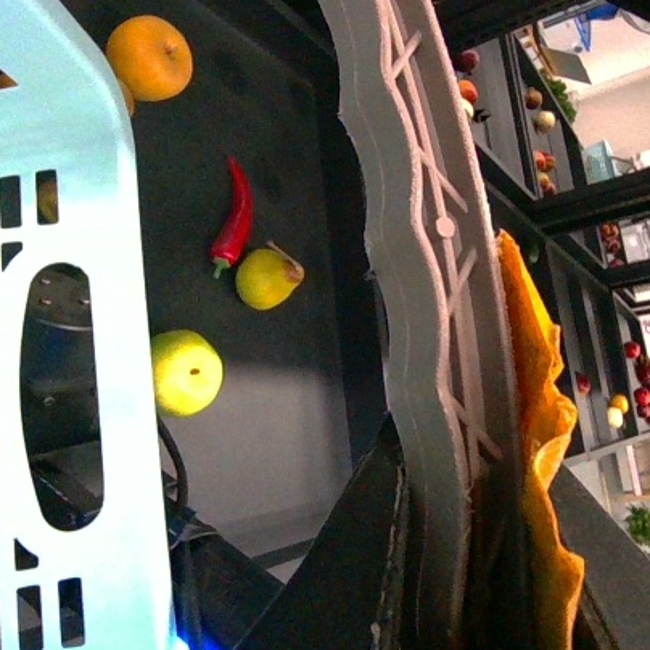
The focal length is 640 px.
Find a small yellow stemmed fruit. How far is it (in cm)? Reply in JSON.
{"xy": [269, 277], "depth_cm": 73.1}
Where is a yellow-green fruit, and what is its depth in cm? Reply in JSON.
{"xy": [184, 369], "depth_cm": 57.2}
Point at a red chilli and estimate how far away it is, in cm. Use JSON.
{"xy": [232, 216], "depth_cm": 75.0}
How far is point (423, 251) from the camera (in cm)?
7.9
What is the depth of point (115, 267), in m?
0.270
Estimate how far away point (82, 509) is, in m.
0.299
